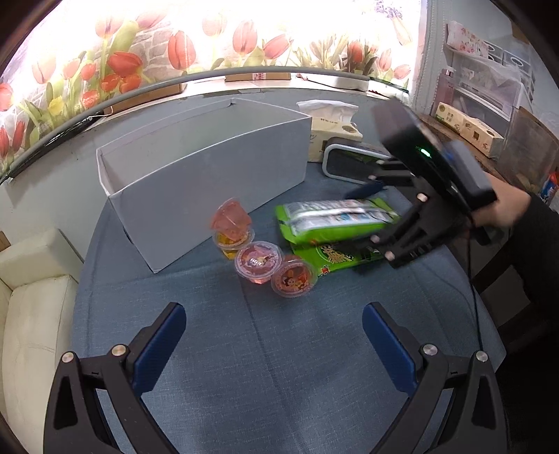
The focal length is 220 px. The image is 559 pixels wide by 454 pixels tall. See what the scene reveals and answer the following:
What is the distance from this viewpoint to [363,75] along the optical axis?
471mm

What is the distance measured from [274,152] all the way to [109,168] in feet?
0.917

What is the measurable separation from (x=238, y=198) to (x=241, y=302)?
0.131 m

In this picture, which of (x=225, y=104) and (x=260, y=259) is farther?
(x=225, y=104)

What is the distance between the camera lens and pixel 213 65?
0.346m

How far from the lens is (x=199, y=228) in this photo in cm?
24.8

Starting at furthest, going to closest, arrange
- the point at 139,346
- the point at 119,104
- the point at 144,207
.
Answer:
the point at 119,104 > the point at 144,207 > the point at 139,346

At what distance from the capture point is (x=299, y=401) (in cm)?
15.1

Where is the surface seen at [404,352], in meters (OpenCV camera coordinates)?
(0.050, 0.044, 0.065)

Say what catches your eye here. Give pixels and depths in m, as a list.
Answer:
- table (279, 367): 0.173 m

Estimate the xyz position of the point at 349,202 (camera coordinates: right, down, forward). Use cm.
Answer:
(9.3, -4.9, 25.8)

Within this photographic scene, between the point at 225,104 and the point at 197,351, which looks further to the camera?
the point at 225,104

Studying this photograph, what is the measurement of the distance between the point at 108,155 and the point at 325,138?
15.40 inches

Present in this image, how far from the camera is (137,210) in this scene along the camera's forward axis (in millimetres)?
170

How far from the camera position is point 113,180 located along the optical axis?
0.283 meters

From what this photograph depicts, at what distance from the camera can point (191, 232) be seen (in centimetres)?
24.2

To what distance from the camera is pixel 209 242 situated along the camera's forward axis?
0.268 metres

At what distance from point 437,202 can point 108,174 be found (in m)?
0.449
